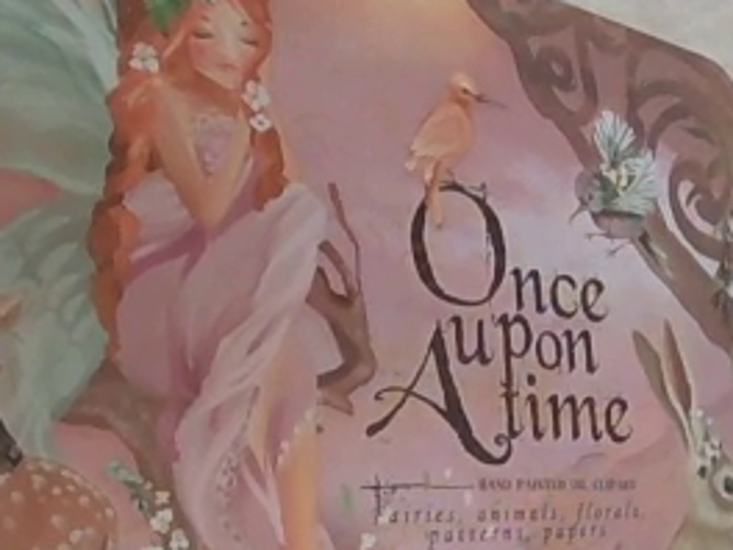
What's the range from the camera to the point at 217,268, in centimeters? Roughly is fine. 20 cm or so.
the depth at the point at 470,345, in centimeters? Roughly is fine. Its depth is about 23 cm.
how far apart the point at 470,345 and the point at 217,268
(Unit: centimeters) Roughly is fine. About 6 cm apart.
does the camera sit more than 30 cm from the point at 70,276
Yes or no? No.
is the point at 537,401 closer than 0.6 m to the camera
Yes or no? Yes.
